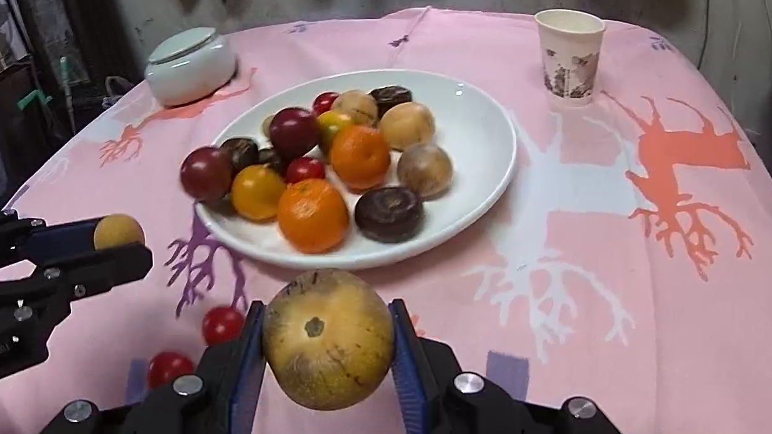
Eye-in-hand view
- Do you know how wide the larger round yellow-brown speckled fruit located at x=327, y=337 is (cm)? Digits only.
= 3.6
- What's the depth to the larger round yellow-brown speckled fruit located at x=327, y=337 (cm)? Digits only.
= 9.4
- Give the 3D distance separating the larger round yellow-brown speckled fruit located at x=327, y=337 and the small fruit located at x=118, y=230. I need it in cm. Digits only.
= 11.8
